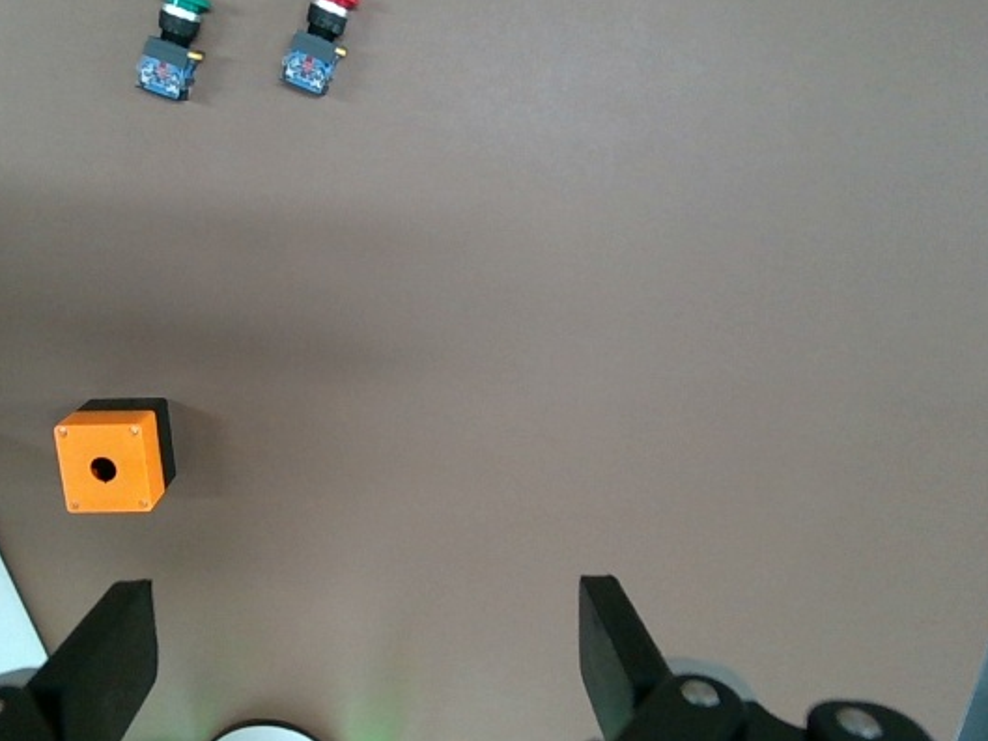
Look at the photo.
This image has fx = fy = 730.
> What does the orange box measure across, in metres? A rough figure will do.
~0.09 meters
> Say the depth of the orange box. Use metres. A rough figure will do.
~0.58 meters
